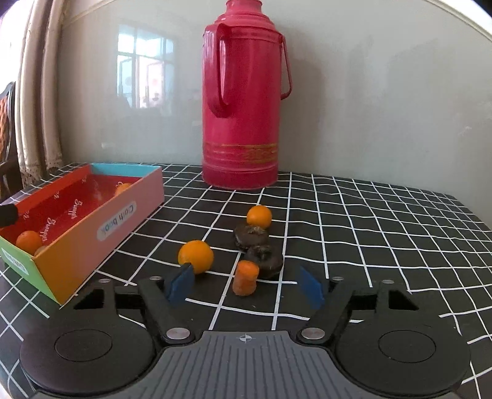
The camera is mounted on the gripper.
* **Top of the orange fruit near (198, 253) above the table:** 3.1cm.
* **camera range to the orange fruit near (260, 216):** 27.3cm.
